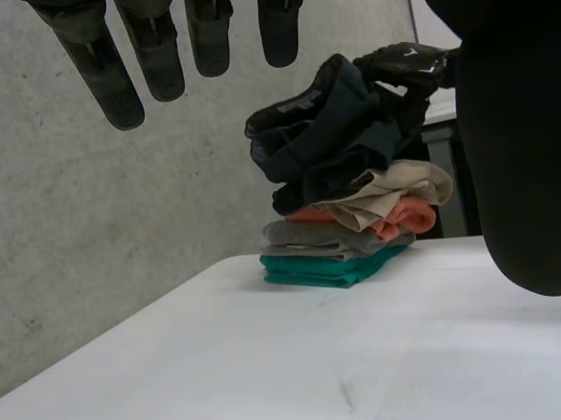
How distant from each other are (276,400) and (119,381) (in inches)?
9.60

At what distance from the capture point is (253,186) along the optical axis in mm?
1138

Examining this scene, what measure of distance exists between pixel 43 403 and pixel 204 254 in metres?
0.46

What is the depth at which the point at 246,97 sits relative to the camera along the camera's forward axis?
3.800 ft

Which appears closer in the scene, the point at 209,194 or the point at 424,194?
the point at 424,194

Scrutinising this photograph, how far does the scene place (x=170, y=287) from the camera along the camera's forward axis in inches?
34.50

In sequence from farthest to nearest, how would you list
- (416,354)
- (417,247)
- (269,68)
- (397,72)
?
(269,68) → (417,247) → (397,72) → (416,354)

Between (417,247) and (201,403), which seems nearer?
(201,403)

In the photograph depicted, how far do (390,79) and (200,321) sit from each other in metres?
0.46

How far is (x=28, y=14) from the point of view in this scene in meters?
0.71

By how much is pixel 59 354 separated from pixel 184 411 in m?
0.35

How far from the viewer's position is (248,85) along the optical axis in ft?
3.82

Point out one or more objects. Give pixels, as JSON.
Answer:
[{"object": "crumpled dark cloth", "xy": [324, 138]}]

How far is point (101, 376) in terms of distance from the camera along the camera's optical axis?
0.58 metres

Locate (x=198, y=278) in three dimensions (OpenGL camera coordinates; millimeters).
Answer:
(-175, -146, -911)

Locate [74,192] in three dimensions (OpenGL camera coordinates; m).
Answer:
(-0.353, 0.030, -0.734)

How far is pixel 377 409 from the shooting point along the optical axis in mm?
364

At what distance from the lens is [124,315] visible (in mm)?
784
